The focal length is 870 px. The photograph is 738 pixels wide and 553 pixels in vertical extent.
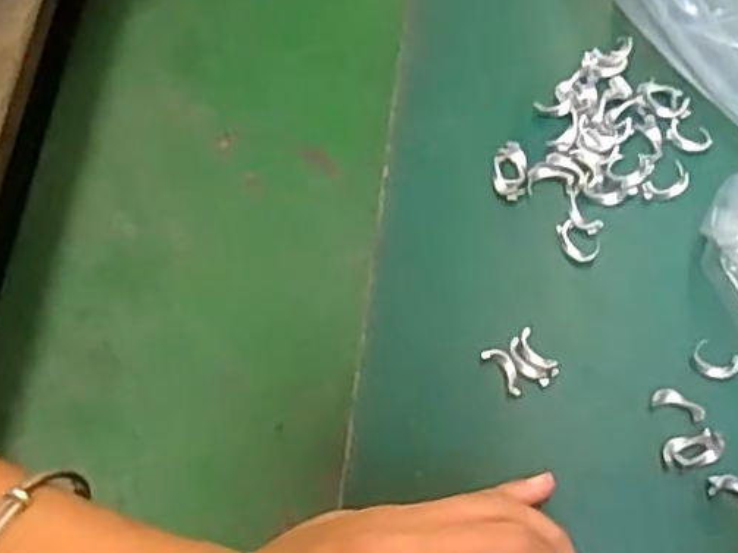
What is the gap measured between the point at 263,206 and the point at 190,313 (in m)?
0.16

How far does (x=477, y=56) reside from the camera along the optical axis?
0.36 m

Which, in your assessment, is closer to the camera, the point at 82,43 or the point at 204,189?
the point at 204,189

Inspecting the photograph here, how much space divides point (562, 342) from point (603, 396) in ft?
0.08

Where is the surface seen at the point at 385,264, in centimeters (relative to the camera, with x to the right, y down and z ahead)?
(0.7, -0.4, 33.7)

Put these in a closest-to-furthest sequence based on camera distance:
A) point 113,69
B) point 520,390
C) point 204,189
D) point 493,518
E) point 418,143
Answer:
point 493,518 → point 520,390 → point 418,143 → point 204,189 → point 113,69

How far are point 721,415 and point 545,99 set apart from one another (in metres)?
0.14

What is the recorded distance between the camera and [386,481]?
0.31 metres

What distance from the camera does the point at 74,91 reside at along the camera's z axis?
1303 millimetres

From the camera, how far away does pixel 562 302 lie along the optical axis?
32.2cm

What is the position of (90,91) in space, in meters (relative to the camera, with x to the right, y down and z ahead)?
(-0.381, -0.257, 1.298)

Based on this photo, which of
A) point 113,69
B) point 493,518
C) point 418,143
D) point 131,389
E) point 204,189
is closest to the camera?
point 493,518

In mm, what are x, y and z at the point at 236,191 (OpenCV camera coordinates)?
(-163, -108, 1146)

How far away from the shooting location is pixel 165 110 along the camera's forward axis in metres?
1.24

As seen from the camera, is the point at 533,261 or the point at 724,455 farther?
the point at 533,261

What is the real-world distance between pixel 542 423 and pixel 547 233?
0.07 metres

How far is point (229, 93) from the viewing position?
1.22 m

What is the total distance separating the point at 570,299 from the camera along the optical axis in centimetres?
32.2

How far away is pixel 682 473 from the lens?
0.29m

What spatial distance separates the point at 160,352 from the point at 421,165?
772mm

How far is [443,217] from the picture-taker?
34.0 centimetres

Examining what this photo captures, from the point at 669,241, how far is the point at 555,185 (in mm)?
50
